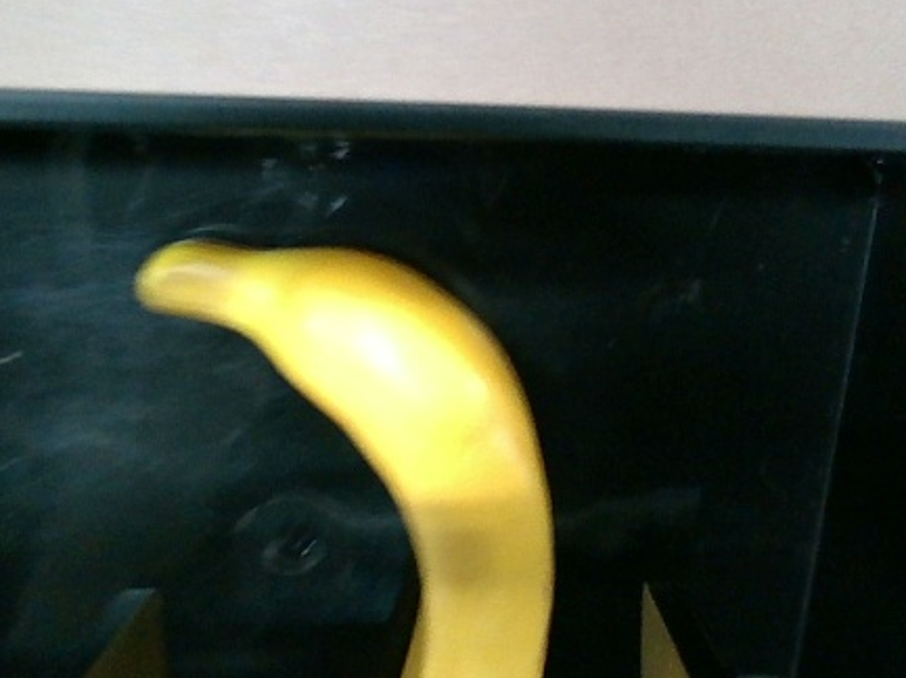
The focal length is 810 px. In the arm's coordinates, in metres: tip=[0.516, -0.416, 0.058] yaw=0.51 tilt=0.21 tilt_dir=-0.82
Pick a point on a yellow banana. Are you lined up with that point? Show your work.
Yellow banana: at (436, 476)
Spot straight below the gripper: (408, 532)
Gap right in the image ~ 0.007 m
Gap up in the image ~ 0.014 m
Image right, in the arm's axes = (cos(yaw), sin(yaw)) = (cos(0.51), sin(0.51)) = (0.873, 0.488)
Image up, in the arm's axes = (-sin(yaw), cos(yaw)) = (-0.488, 0.873)
Move = gap right * image right + gap up * image up = 0.007 * (0.873, 0.488) + 0.014 * (-0.488, 0.873) = (-0.001, 0.016) m
Target = tip + move = (0.516, -0.416) + (-0.001, 0.016) = (0.515, -0.400) m
Length of the move = sqrt((-0.001)**2 + 0.016**2) = 0.016 m
Lined up (within 0.02 m)? 0.016 < 0.02, so yes
